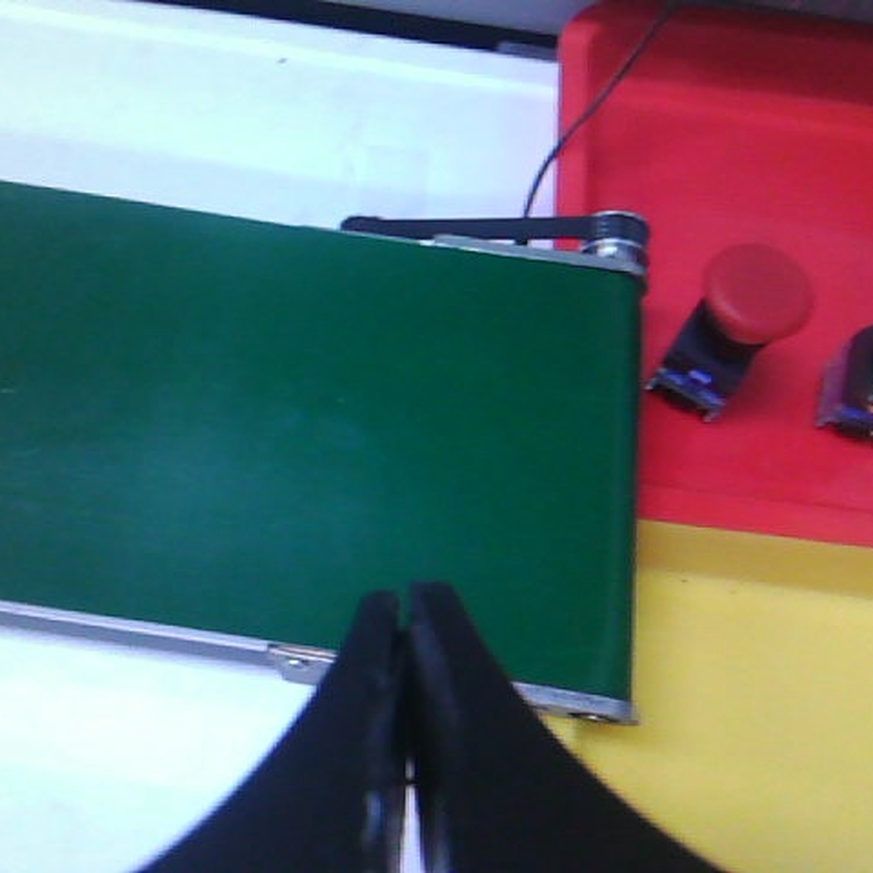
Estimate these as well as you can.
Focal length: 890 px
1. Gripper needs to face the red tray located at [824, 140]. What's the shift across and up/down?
Right 19.9 cm; up 4.2 cm
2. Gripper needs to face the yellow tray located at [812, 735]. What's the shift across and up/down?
Right 14.6 cm; down 15.4 cm
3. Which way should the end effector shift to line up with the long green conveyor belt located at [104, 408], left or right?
Left
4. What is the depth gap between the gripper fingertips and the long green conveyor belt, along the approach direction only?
17.8 cm
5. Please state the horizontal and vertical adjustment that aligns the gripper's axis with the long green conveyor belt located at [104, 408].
Left 10.1 cm; down 3.0 cm
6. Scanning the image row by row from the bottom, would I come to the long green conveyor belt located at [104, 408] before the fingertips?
No
